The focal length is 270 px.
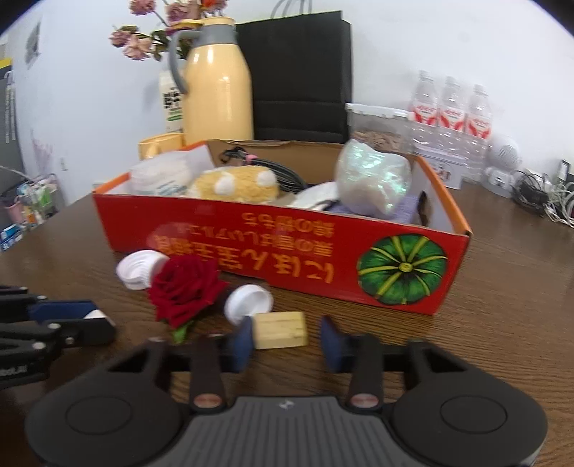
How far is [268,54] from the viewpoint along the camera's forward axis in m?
0.438

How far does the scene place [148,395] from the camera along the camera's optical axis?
5.3cm

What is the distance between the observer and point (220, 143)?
14.99 inches

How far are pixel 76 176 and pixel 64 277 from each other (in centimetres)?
139.1

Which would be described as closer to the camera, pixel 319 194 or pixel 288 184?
pixel 319 194

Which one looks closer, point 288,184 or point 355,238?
point 355,238

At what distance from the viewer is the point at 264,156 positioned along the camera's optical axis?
1.232ft

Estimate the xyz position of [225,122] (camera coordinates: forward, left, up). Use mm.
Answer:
(423, 111, 244)

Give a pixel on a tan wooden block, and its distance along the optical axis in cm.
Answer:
(282,329), 15.8 cm

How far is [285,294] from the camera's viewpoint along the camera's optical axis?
0.655 ft

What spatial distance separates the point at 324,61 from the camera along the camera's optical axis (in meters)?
0.402

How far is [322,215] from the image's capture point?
0.508 ft

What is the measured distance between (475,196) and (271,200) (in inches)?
15.66

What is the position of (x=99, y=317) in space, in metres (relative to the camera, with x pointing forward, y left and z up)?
(0.150, 0.131, -0.040)

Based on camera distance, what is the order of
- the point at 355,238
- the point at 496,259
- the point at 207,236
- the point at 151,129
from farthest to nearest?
1. the point at 151,129
2. the point at 496,259
3. the point at 207,236
4. the point at 355,238

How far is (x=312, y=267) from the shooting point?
0.181 meters

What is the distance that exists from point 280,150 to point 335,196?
166mm

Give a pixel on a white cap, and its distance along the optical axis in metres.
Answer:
(249,302), 0.163 metres

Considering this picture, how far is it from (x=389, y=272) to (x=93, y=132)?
132.6 cm

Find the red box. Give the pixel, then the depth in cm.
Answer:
[251,244], 18.5 cm

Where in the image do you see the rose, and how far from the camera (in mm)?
(185, 287), 164 mm
